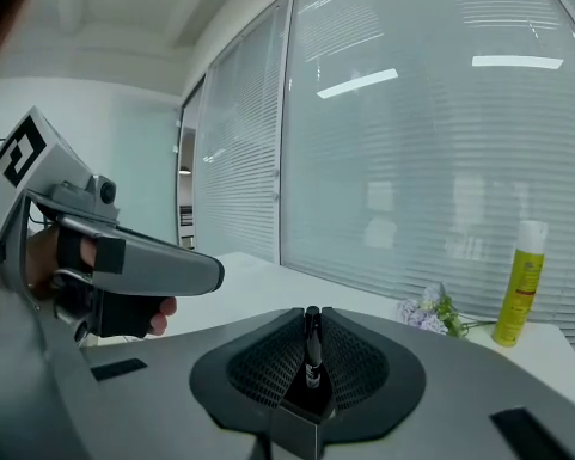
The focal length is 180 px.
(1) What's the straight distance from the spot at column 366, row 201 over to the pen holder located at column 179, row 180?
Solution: Not in view
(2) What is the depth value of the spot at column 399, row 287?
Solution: About 416 mm
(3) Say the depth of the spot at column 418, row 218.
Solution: About 366 mm
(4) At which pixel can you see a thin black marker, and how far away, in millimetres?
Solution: column 311, row 345, 104 mm
